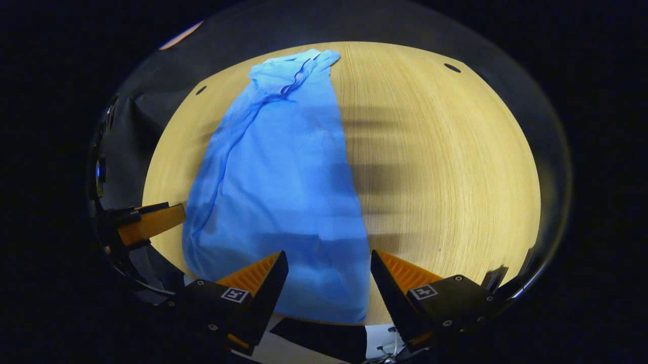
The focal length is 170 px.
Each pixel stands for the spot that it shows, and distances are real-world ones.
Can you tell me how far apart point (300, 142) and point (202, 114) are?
33.6cm

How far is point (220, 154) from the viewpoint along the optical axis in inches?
8.02

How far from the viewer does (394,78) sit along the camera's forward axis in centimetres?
21.4

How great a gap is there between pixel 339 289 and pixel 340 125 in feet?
0.75

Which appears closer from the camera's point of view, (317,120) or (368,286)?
(368,286)

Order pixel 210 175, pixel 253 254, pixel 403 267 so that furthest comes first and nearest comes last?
1. pixel 210 175
2. pixel 253 254
3. pixel 403 267

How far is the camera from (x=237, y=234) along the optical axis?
0.18 metres

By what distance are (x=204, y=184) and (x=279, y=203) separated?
13.0cm

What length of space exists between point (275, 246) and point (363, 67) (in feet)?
1.24

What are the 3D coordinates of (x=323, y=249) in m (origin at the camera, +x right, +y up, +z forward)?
(-0.002, -0.077, 0.161)

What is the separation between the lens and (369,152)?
0.18m

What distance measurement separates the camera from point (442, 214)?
14.8 cm

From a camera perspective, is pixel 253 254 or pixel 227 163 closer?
pixel 253 254

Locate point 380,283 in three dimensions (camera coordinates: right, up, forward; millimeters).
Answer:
(45, -90, 104)

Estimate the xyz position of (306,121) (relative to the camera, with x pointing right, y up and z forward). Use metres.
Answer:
(-0.026, 0.102, 0.209)

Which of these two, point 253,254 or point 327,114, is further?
point 327,114

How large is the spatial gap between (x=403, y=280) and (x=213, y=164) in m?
0.27

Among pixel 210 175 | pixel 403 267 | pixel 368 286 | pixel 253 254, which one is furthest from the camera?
pixel 210 175

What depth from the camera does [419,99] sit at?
192 mm

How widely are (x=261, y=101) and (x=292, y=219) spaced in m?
0.22

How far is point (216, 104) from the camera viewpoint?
287mm

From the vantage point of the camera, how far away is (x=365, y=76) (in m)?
0.23

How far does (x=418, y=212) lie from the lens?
0.15m
